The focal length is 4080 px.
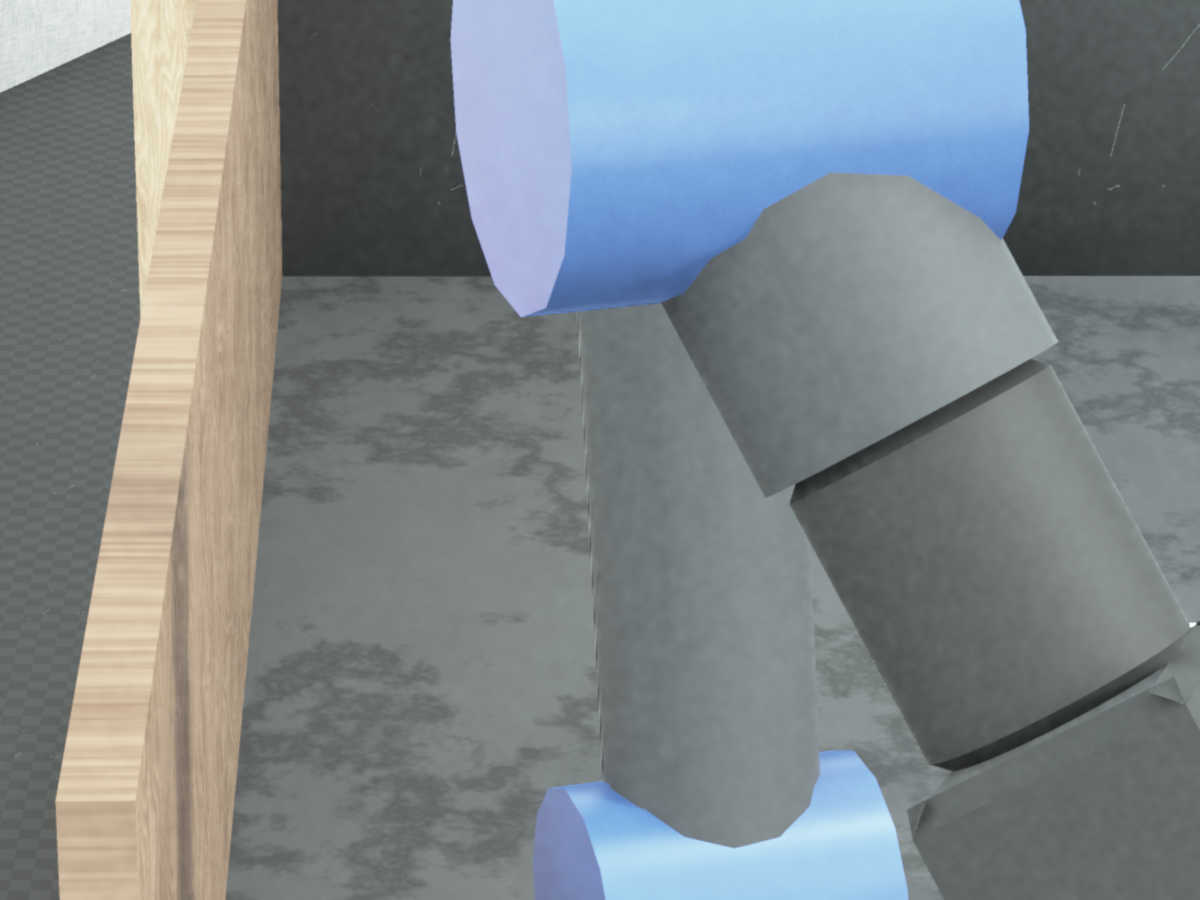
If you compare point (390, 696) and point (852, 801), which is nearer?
point (852, 801)

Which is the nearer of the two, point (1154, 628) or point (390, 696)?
point (1154, 628)

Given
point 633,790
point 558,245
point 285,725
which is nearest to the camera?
point 558,245

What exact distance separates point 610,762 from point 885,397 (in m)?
0.42

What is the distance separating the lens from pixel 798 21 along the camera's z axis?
71.0 centimetres

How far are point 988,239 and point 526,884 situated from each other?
781mm

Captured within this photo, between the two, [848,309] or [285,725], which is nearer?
[848,309]

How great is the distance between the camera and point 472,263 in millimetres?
2046

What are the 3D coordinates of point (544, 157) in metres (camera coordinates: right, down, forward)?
(-0.010, -0.051, 0.715)

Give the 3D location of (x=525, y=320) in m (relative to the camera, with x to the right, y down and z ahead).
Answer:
(-0.036, -0.063, 1.994)

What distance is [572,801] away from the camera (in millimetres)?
1116

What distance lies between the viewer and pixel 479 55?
0.75 metres

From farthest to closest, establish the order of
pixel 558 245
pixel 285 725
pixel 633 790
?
pixel 285 725 → pixel 633 790 → pixel 558 245

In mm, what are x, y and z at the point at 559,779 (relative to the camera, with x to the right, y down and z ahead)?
(-15, 126, 1556)

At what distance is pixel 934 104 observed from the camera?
717 mm

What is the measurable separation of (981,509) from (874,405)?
0.087 ft

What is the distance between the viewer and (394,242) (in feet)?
6.69

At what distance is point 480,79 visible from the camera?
0.75m

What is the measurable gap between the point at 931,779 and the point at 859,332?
861 millimetres

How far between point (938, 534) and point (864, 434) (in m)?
0.02

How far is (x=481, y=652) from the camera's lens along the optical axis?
1.66m

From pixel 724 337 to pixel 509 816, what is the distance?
0.82 m

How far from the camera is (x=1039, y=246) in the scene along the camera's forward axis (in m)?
2.05
